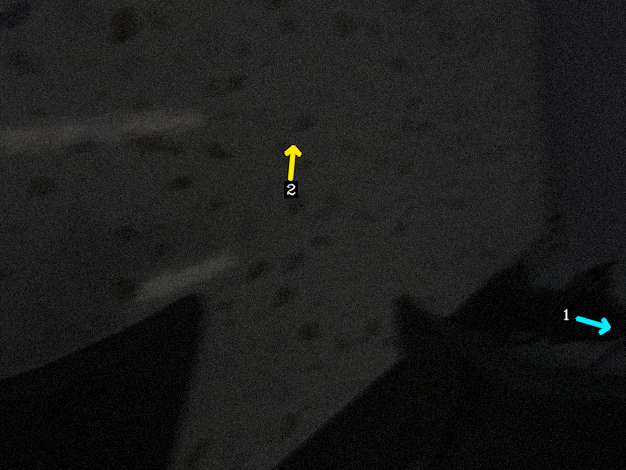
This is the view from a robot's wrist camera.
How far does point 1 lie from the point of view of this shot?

16.3 inches.

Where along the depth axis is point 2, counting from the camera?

10.9 inches.

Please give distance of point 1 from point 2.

15.7 inches.

